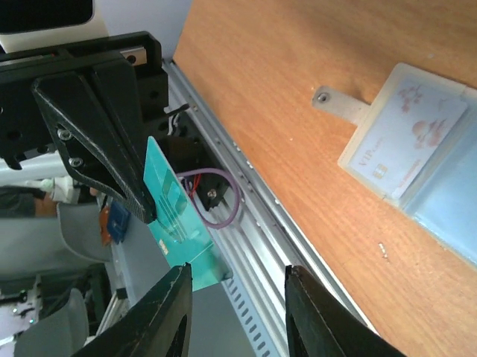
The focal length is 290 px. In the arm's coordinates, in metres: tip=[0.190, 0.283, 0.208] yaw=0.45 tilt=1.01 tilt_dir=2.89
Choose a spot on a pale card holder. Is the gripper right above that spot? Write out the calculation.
Pale card holder: pixel (411, 149)
Where the gripper would land: (439, 243)
Offset right in the picture ≈ -0.014 m
Offset up in the picture ≈ 0.072 m
Picture right, in the arm's axes = (cos(yaw), sin(yaw)) = (cos(0.45), sin(0.45)) = (0.900, 0.435)
Picture up, in the arm's axes = (-sin(yaw), cos(yaw)) = (-0.435, 0.900)
Move = offset right * picture right + offset up * picture up = -0.014 * (0.900, 0.435) + 0.072 * (-0.435, 0.900) = (-0.044, 0.059) m
Target = tip + move = (0.190, 0.283) + (-0.044, 0.059) = (0.146, 0.342) m
Length of the move = sqrt((-0.044)^2 + 0.059^2) = 0.074 m
Lined up (within 0.02 m)? 0.074 >= 0.02, so no
